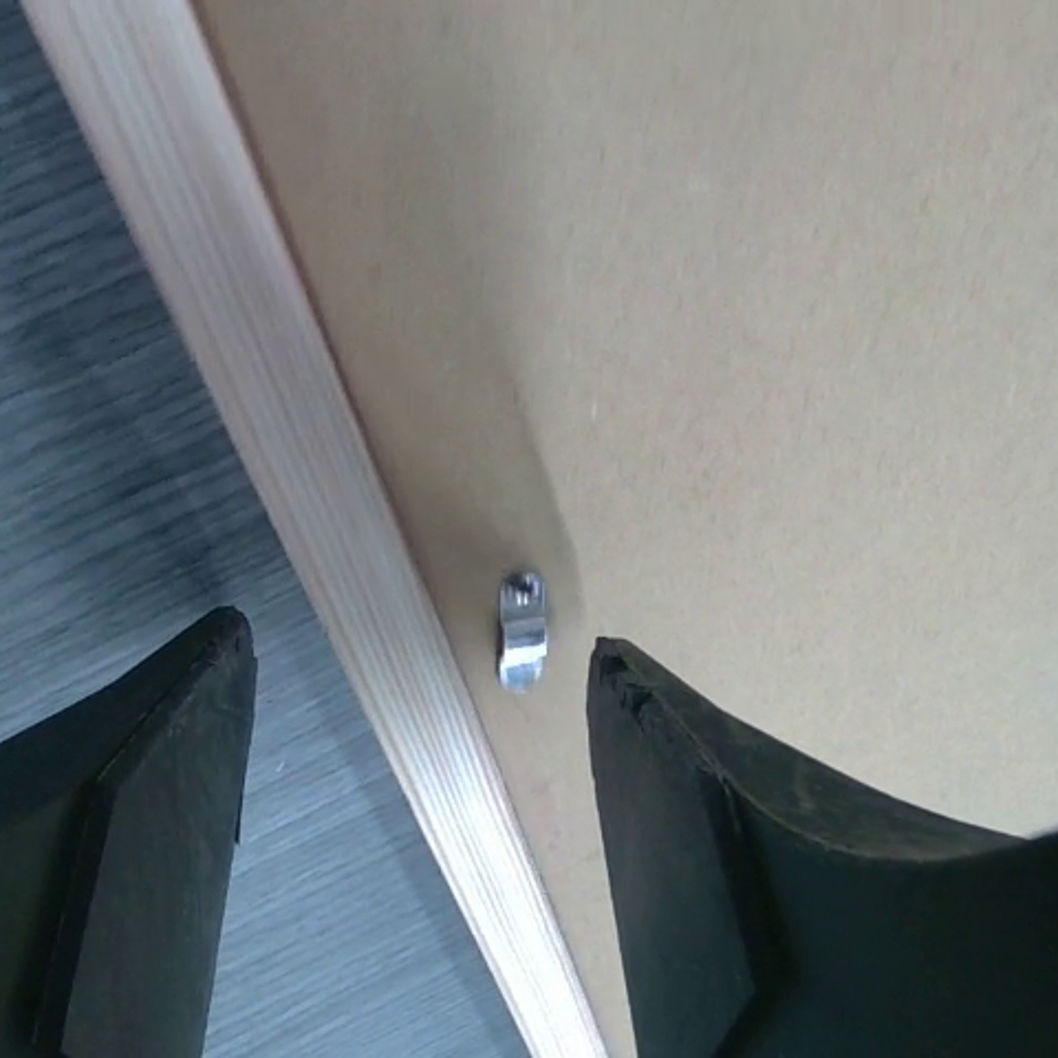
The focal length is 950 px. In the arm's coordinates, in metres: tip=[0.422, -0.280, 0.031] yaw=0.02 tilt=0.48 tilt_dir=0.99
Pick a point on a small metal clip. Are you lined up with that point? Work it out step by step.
Small metal clip: at (523, 589)
Going straight down, the gripper lands at: (402, 607)
Offset right in the image: about 0.023 m
Offset up in the image: about -0.002 m
Image right, in the arm's axes = (cos(yaw), sin(yaw)) = (cos(0.02), sin(0.02)) = (1.000, 0.020)
Image up, in the arm's axes = (-sin(yaw), cos(yaw)) = (-0.020, 1.000)
Move = offset right * image right + offset up * image up = 0.023 * (1.000, 0.020) + (-0.002) * (-0.020, 1.000) = (0.023, -0.002) m
Target = tip + move = (0.422, -0.280) + (0.023, -0.002) = (0.445, -0.282) m
Length of the move = sqrt(0.023^2 + (-0.002)^2) = 0.023 m
Lined up (within 0.02 m)? 0.023 >= 0.02, so no
